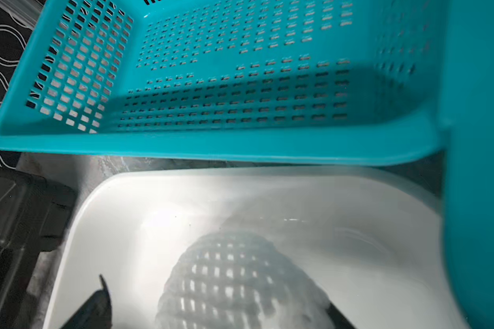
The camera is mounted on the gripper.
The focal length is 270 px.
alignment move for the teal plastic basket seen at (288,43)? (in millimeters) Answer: To line the gripper up with the teal plastic basket seen at (288,43), it should move 72 mm right and 65 mm up.
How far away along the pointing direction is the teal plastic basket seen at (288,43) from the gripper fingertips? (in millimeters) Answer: Depth-wise, along the approach, the teal plastic basket seen at (288,43) lies in front of the fingers by 206 mm.
